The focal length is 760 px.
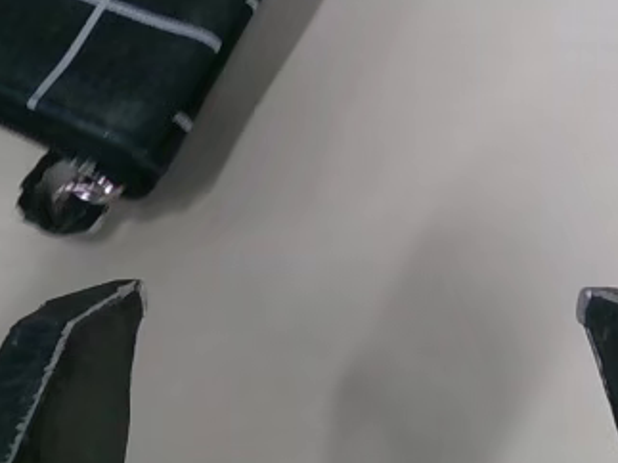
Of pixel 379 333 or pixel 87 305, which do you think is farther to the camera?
pixel 379 333

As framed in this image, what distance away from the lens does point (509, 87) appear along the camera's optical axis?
0.168 meters

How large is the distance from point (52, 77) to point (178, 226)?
45 millimetres

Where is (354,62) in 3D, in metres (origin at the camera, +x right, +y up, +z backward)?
(0.011, 0.040, -0.179)

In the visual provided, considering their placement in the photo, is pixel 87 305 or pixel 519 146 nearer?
pixel 87 305

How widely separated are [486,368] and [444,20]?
84 mm

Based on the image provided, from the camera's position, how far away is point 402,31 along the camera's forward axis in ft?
0.590

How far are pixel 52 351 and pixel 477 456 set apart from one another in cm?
9.1

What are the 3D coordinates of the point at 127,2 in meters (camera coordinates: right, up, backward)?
(-0.043, 0.054, -0.176)

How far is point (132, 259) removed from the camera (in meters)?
0.167

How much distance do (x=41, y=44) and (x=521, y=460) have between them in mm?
138

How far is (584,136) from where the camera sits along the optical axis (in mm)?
160

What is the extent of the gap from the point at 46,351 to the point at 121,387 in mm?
18

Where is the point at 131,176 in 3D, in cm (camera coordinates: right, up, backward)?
(-3.9, 1.2, -16.5)

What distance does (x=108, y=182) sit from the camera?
168 millimetres

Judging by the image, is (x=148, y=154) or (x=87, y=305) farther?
(x=148, y=154)

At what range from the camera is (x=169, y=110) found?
0.165m

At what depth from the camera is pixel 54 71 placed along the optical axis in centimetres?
17.2

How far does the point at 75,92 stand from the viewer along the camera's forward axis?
0.169 m

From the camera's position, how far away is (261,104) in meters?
0.179

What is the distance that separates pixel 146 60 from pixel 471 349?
0.094 m
